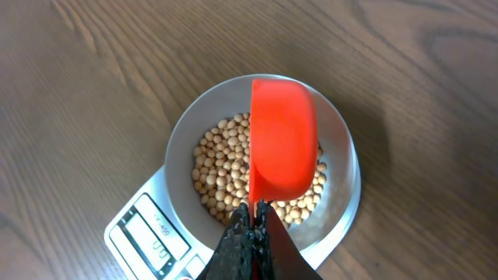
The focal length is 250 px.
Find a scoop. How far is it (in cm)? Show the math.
Pixel: (284, 137)
Opposite edges: (282, 199), (284, 80)
Size in pixels = √((284 − 282)² + (199 − 80)²) = 119 px
Physical size ≈ 5.5 cm
Depth = focal length × physical size / size in pixels = 250 × 5.5 / 119 = 11.6 cm
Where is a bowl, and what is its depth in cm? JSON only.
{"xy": [223, 101], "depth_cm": 18.6}
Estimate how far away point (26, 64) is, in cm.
33.9
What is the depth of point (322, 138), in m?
0.180
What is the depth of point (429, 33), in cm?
25.1
